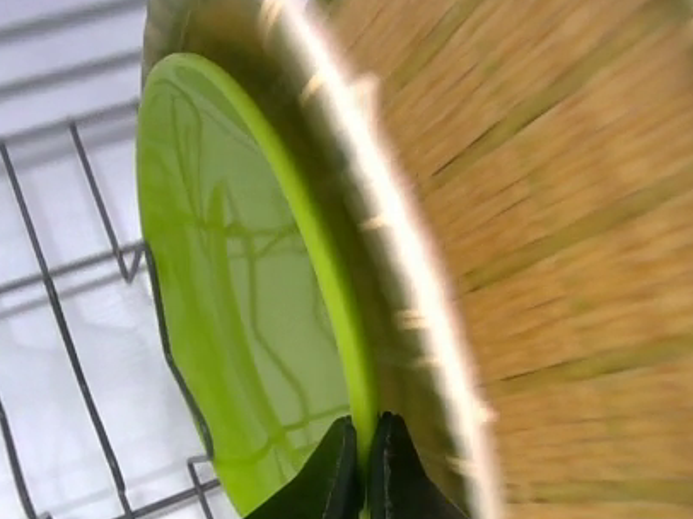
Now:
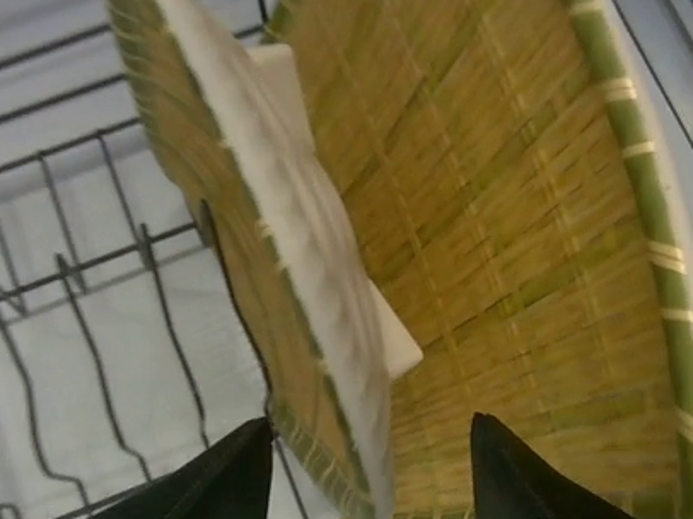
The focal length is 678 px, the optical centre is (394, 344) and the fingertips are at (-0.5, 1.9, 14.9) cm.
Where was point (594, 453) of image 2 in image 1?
out of view
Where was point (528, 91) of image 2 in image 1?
[641, 162]
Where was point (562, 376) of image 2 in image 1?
[644, 449]
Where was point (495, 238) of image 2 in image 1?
[572, 299]
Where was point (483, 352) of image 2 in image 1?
[538, 409]
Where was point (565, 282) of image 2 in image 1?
[662, 360]
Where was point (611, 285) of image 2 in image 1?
out of view
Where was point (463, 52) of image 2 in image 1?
[558, 105]
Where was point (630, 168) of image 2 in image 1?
out of view
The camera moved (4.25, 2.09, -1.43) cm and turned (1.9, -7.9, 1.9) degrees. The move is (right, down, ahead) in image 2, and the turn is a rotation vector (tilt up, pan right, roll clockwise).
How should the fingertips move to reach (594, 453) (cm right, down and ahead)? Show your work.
Same point in image 1: out of view, so can't triangulate
Depth by eye ≈ 16.1 cm
Right of the camera = (x - centre x) × depth / focal length = (594 - 394) × 16.1 / 678 = 4.7 cm
Down from the camera = (y - centre y) × depth / focal length = (453 - 344) × 16.1 / 678 = 2.6 cm
Offset = (right, down, depth) - fingertips = (4.7, 2.6, 16.1) - (-0.5, 1.9, 14.9) = (5.2, 0.7, 1.2) cm
Would the fingertips close on that exact spot? no
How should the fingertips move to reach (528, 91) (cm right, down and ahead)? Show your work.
Same point in image 1: (641, 162)
Lens distortion: small
With the camera's turn undone = (641, 162) rotated by (-1.9, 7.9, -1.9) degrees = (744, 165)
Parallax in x = 744 - 528 = 216 px
Pixels from centre = 744 - 394 = 350 px
Depth = (focal length × move right - pixels from centre × move ahead) / parallax = (678 × 4.25 - 350 × (-1.43)) / 216 = (2881.5 - (-500.5)) / 216 = 3382 / 216 = 15.7 cm
Right of the camera = (x - centre x) × depth / focal length = (528 - 394) × 15.7 / 678 = 3.1 cm
Down from the camera = (y - centre y) × depth / focal length = (91 - 344) × 15.7 / 678 = -5.9 cm
Offset = (right, down, depth) - fingertips = (3.1, -5.9, 15.7) - (-0.5, 1.9, 14.9) = (3.6, -7.8, 0.8) cm
Would the fingertips close on that exact spot? no
